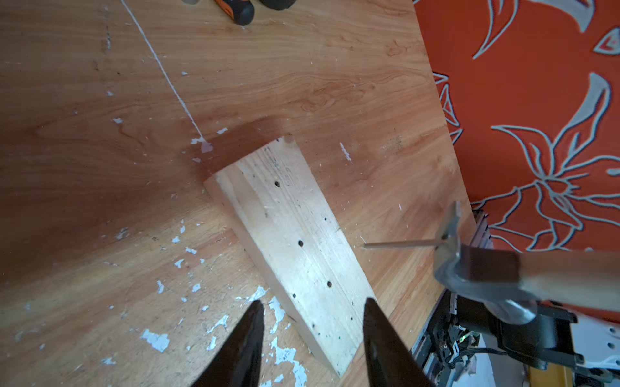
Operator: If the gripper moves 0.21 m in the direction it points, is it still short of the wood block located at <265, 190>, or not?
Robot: No.
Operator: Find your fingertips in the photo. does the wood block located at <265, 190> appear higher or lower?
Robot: Higher.
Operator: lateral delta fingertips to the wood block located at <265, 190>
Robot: 0.038 m to the left.
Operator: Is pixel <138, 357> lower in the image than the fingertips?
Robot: Yes.
